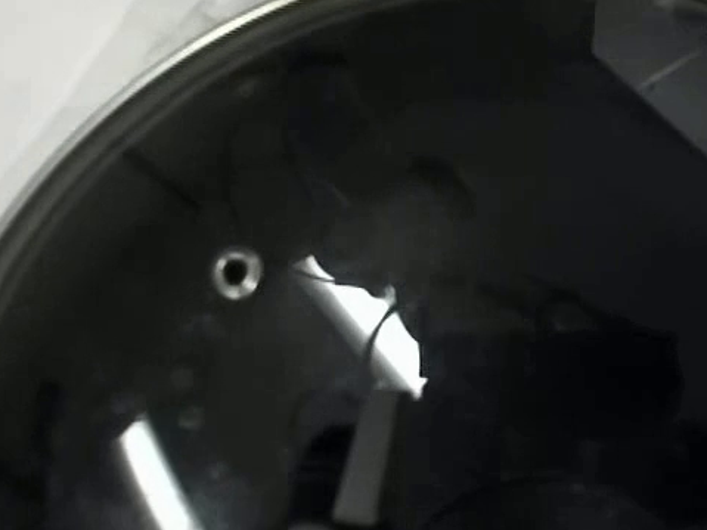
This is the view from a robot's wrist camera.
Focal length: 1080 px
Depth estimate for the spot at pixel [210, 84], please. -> 204 mm.
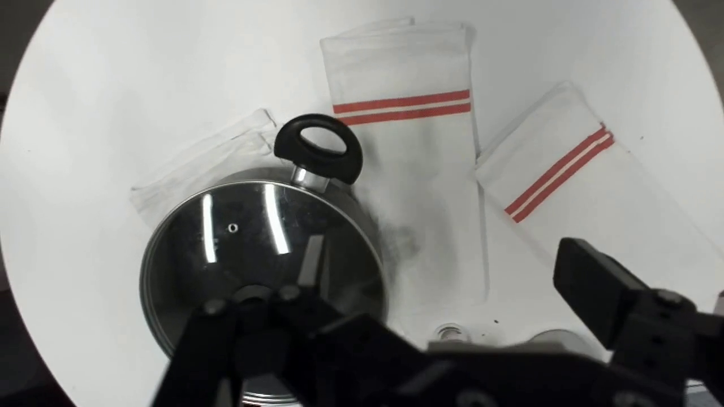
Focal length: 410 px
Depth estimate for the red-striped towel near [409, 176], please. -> 484 mm.
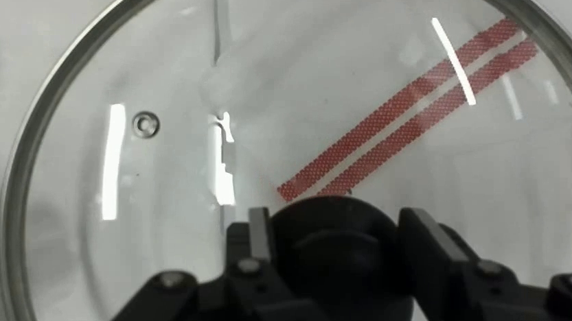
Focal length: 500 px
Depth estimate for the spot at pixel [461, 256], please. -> 138 mm.
